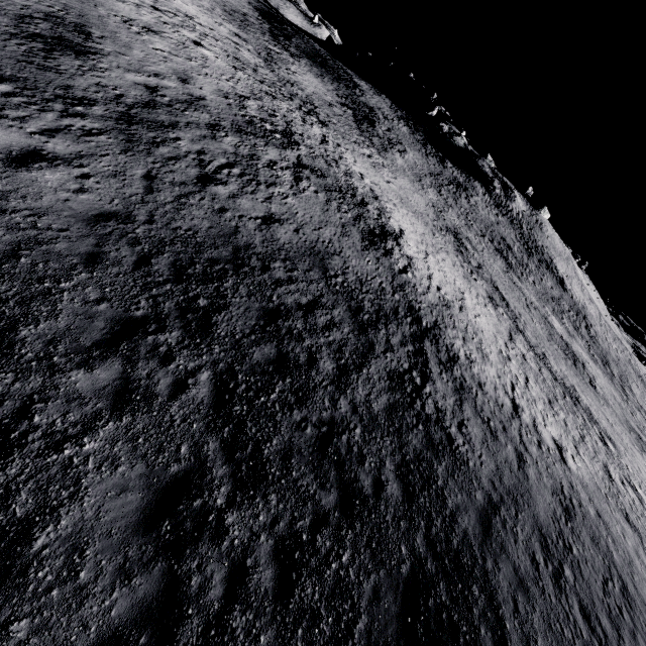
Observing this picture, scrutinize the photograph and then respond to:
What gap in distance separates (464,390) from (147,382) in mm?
12599

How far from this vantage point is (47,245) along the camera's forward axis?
27.2 ft

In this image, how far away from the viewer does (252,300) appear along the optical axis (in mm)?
10820

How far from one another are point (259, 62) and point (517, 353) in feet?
123

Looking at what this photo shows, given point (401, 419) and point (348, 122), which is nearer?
point (401, 419)

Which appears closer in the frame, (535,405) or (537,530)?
(537,530)

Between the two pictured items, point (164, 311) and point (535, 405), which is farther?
point (535, 405)

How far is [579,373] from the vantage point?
118 feet

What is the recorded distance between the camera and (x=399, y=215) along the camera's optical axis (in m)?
28.6

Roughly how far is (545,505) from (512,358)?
11.5 meters

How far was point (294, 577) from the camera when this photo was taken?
6551mm

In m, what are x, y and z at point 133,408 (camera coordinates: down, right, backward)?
(1.86, -4.14, -7.06)

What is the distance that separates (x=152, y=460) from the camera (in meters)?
6.64

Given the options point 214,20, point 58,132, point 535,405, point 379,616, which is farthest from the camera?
point 214,20

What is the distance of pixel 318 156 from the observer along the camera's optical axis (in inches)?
934

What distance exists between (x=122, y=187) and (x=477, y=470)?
1557 centimetres

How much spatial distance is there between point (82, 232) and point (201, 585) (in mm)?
9152

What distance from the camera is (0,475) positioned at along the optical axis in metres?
5.44

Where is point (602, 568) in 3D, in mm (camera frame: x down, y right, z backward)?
(8846, 10045, -11625)

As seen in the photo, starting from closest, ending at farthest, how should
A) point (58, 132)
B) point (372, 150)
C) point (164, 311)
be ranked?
point (164, 311)
point (58, 132)
point (372, 150)

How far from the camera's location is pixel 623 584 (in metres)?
11.7

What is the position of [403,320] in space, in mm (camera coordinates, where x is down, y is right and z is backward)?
(-120, 3820, -15375)

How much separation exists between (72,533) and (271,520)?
140 inches
